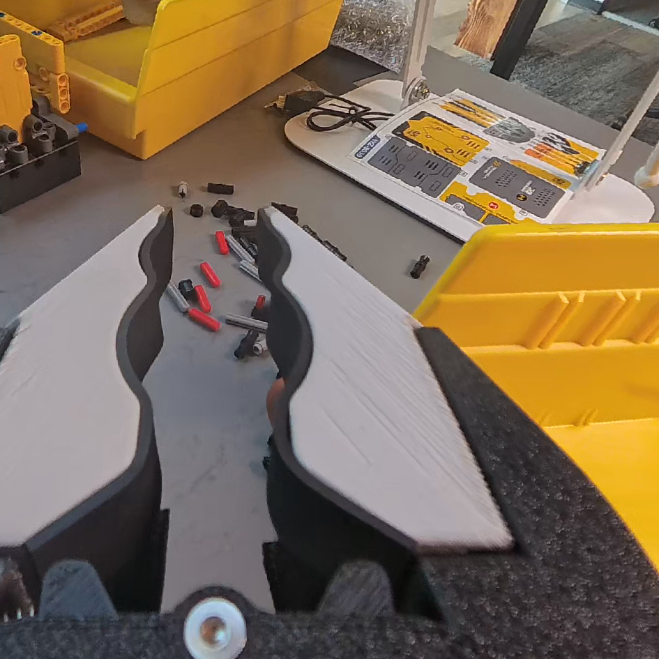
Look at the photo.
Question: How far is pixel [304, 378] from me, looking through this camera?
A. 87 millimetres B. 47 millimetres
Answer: A

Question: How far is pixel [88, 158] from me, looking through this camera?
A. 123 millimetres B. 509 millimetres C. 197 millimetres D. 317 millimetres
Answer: D

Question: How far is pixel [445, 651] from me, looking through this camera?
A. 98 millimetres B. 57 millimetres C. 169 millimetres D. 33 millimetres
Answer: B

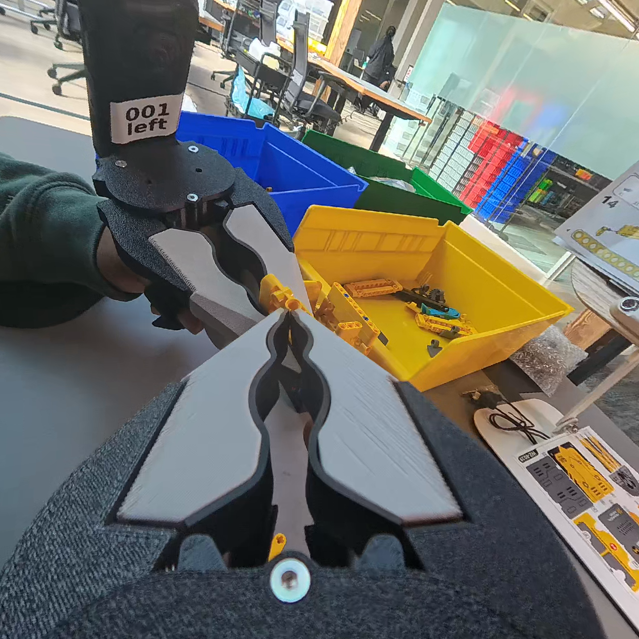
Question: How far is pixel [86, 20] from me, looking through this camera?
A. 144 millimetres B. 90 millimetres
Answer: A

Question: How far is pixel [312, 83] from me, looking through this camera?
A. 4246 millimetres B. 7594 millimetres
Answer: A

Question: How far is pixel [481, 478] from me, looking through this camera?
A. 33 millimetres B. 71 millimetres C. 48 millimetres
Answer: B

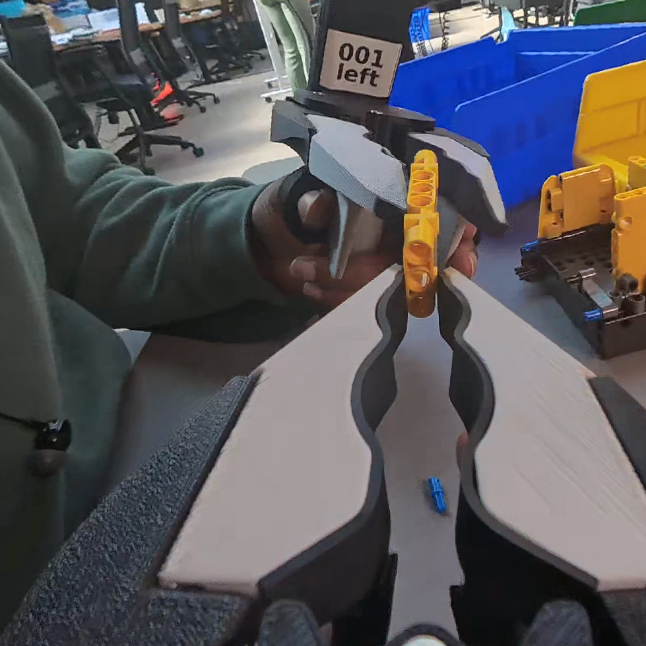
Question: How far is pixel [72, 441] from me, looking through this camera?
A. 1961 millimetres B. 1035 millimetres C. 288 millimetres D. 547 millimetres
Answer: C

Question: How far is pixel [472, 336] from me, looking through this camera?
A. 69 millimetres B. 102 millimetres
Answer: B

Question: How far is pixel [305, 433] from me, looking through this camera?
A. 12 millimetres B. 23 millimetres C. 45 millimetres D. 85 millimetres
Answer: D

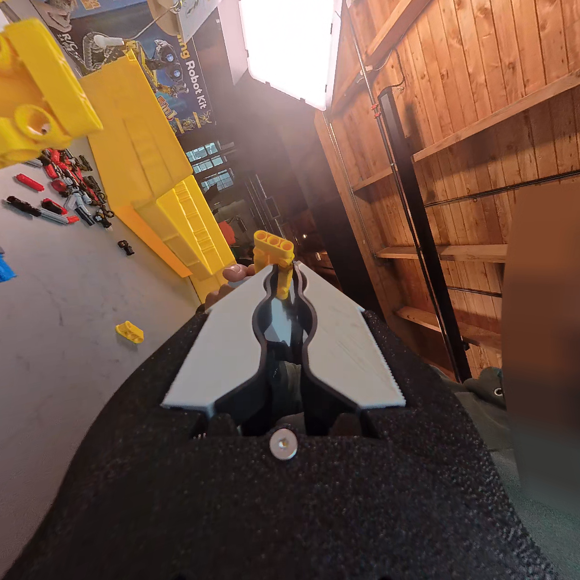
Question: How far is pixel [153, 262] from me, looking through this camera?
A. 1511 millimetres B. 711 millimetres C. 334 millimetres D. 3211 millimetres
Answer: C

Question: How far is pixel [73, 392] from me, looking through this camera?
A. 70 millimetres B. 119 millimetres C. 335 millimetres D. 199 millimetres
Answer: B

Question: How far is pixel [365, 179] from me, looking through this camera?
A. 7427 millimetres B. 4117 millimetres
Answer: B

